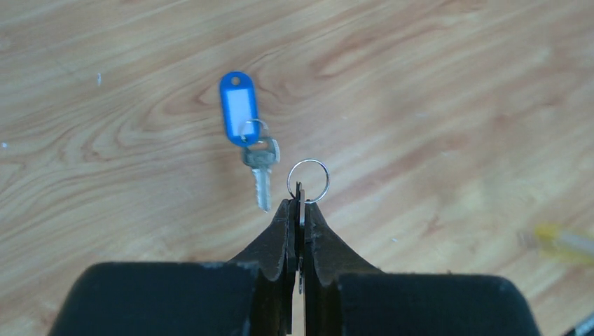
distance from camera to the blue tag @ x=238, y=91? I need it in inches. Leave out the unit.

7.7

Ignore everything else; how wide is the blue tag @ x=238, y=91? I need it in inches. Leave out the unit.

0.9

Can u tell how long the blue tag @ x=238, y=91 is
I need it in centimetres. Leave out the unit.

4.9

